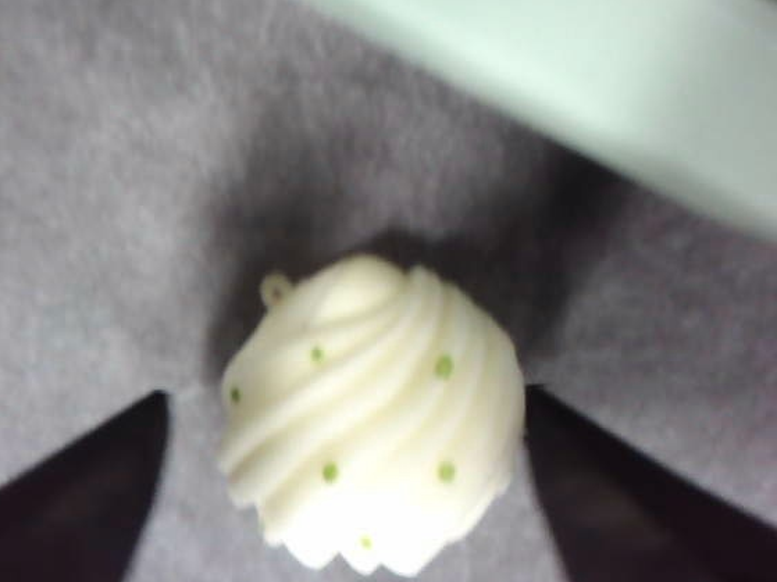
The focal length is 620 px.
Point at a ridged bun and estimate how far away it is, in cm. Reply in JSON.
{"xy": [371, 417], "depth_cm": 10.1}
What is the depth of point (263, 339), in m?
0.111
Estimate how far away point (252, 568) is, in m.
0.144
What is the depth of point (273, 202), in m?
0.121
